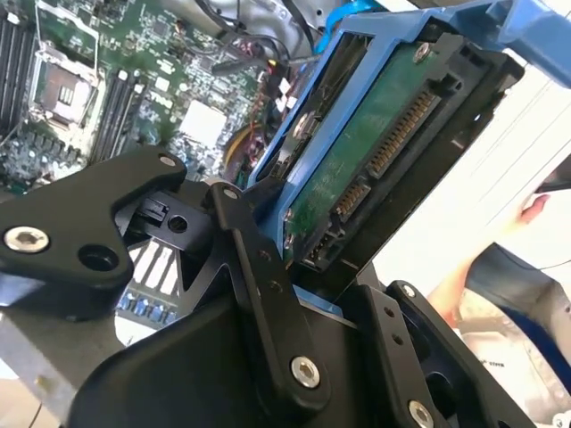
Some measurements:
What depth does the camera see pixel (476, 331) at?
About 0.839 meters
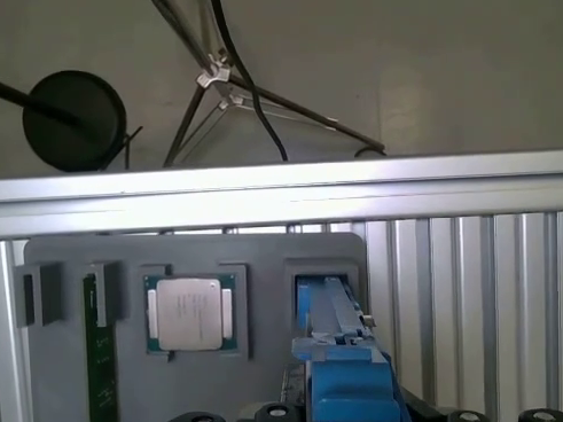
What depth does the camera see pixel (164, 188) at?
About 0.285 meters
